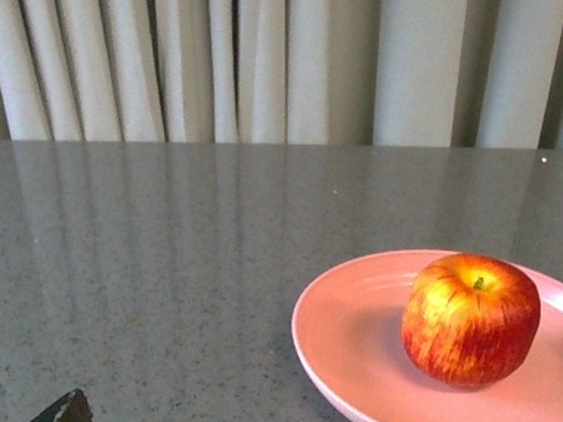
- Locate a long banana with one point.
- I can't find the long banana in this picture.
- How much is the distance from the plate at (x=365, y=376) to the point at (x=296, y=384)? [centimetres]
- 4.0 cm or so.
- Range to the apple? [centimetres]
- 28.9 cm.
